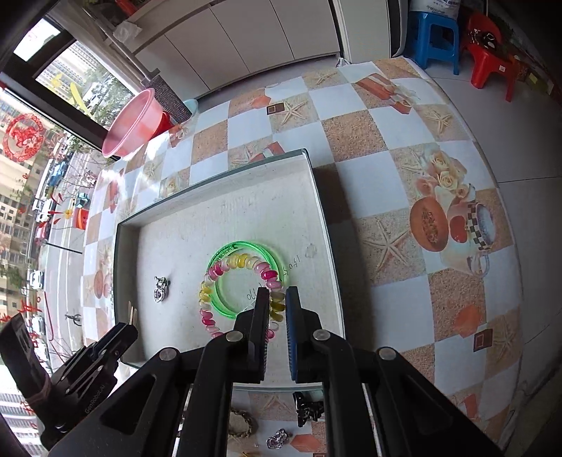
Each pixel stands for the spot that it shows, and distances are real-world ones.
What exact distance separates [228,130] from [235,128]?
0.013 meters

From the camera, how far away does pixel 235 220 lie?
0.766 ft

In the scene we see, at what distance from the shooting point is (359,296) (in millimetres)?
178

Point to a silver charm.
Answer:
[278,438]

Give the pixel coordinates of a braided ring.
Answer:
(242, 424)

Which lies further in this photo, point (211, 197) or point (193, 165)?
point (193, 165)

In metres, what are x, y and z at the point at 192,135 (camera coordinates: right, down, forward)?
(-0.136, -0.171, 0.307)

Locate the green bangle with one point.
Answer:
[246, 246]

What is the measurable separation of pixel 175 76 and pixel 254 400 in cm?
151.9

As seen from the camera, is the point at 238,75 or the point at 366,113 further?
the point at 238,75

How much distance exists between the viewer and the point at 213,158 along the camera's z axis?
274mm

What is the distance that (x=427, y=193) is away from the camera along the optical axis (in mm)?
172

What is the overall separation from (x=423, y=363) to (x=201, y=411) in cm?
19.7

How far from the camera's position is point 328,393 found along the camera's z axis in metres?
0.050

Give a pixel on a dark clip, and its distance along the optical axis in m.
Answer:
[309,410], 0.149 m

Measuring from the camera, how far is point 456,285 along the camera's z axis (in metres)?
0.144

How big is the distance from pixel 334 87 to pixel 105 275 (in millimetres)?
484

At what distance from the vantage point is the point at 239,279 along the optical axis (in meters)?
0.214

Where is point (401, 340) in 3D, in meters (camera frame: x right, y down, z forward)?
(0.113, 0.090, 0.155)

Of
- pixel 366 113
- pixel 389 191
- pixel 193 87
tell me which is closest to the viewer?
pixel 389 191

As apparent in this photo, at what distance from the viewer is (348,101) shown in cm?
22.5
